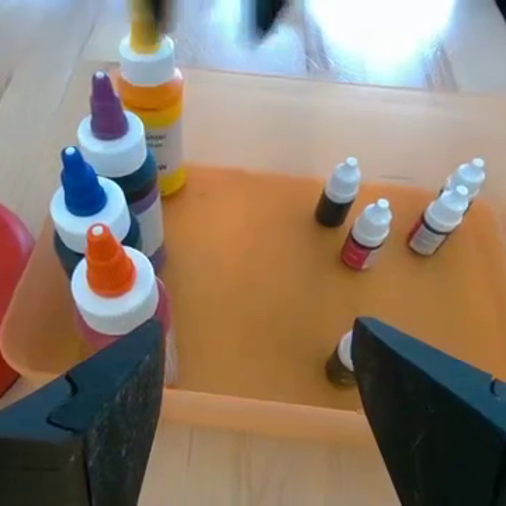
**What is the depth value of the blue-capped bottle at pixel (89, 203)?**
About 15.7 cm

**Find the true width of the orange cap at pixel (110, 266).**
About 1.4 cm

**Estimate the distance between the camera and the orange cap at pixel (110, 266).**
About 13.5 cm

